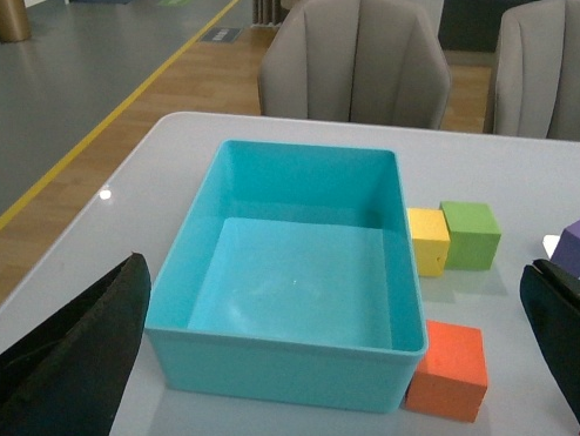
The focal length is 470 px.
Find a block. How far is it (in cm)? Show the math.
Location: (450, 380)
Edges: (441, 417), (460, 326)
Span in the image = sqrt((460 - 441)**2 + (417 - 326)**2) = 93 px
True span ~ 8.3 cm
Distance = focal length * true span / span in the image = 470 * 8.3 / 93 = 41.9 cm
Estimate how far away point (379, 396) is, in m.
0.41
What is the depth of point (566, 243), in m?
0.56
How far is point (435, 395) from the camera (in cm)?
41.0
